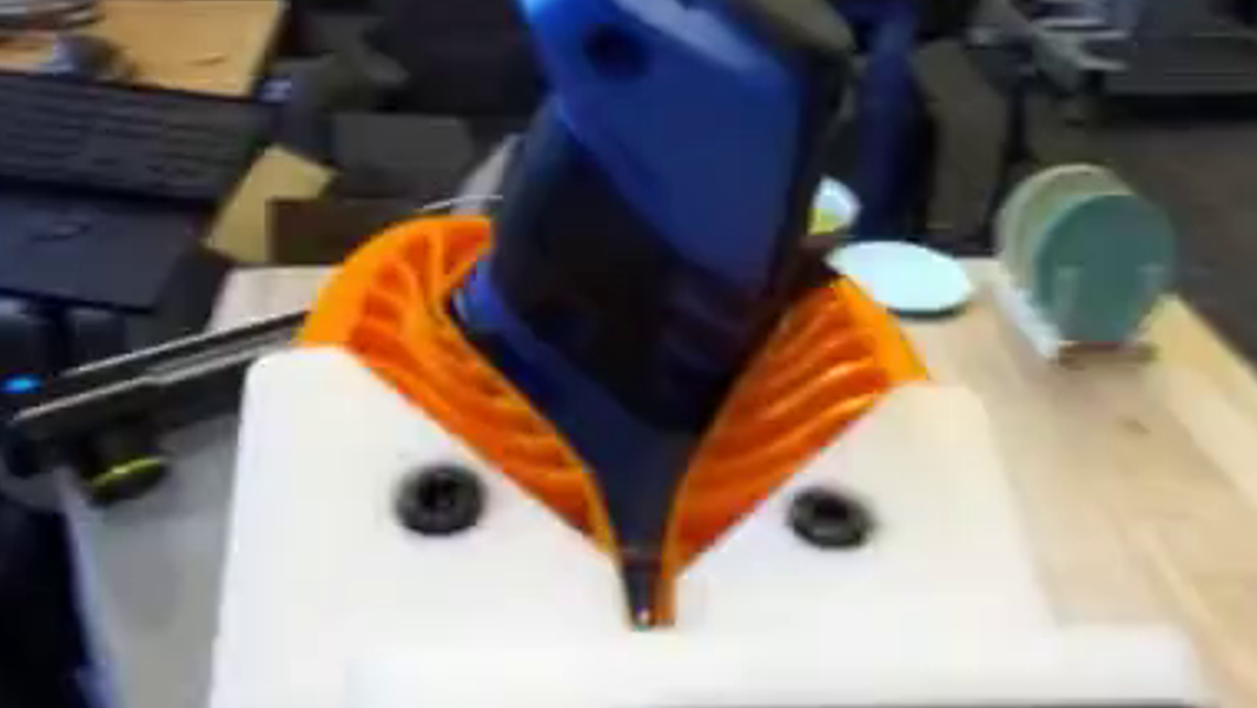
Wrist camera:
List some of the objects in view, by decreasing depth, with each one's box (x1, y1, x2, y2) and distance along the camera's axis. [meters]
1. black office chair: [903, 40, 1039, 255]; 3.719 m
2. light blue plate: [827, 242, 973, 314]; 1.002 m

